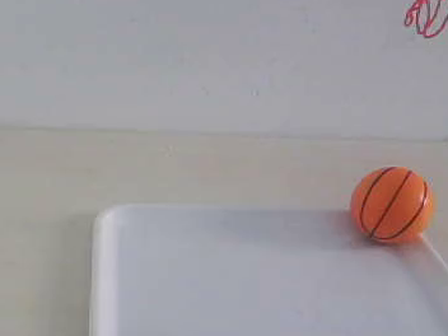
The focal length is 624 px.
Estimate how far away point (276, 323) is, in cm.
41.8
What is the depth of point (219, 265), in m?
0.470
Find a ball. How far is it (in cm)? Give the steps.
Pixel: (392, 203)
Opposite edges: (392, 167), (392, 245)
Apparent span = 245 - 167 = 78 px
Actual span ≈ 6.0 cm
Depth = focal length × actual span / apparent span = 624 × 6.0 / 78 = 48.0 cm
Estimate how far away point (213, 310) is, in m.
0.426
